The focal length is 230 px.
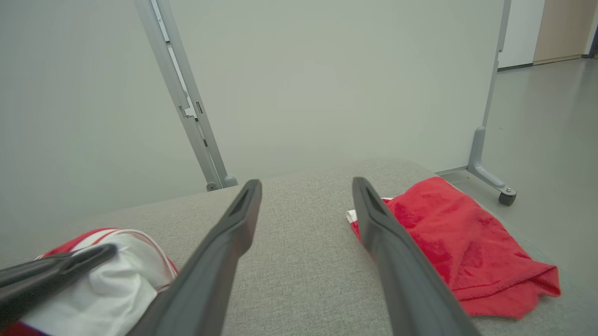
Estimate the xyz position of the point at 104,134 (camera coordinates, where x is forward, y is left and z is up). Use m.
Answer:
(0.673, 0.577, 0.100)

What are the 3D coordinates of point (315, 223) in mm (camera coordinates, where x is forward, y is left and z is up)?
(328, -26, -79)

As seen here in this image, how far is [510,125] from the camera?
1377 millimetres

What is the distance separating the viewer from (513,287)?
0.20 metres

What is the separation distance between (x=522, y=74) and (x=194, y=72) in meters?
3.31

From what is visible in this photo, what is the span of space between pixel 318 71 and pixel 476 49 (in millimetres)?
523

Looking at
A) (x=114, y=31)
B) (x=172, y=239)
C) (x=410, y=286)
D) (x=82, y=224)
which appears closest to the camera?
(x=410, y=286)

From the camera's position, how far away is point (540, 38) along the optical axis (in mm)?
2489

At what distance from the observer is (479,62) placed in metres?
0.74

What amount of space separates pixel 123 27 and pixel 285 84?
17.37 inches

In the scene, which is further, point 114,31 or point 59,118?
point 59,118

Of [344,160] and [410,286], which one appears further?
[344,160]

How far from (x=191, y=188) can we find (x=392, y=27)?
809mm

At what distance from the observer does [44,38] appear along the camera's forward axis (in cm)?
54.9

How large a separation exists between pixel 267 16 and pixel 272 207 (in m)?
0.53

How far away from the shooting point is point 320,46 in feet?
2.17

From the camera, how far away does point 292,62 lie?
0.67 metres

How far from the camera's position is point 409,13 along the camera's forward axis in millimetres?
651

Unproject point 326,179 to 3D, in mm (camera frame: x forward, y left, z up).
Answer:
(441, -55, -23)

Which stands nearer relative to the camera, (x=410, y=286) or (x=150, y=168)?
(x=410, y=286)

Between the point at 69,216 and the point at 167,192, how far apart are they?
1.165 ft

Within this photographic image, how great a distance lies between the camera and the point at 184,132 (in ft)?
2.32

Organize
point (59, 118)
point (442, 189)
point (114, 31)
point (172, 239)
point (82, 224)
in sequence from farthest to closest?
point (59, 118) > point (114, 31) > point (82, 224) > point (172, 239) > point (442, 189)
